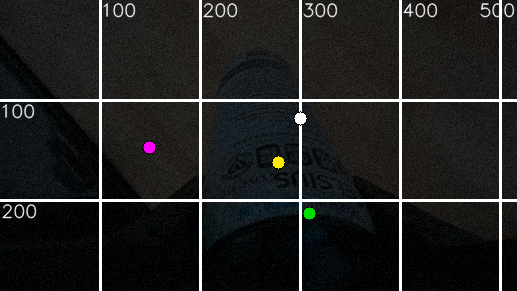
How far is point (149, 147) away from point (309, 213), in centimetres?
Somewhere around 34.6 cm.

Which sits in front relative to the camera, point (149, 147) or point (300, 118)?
Point (300, 118) sits closer.

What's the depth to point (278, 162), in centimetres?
I'd estimate 7.6 cm.

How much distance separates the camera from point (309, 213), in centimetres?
Around 6.2 cm.

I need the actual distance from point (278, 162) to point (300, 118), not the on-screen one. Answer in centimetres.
Around 2.8 cm.

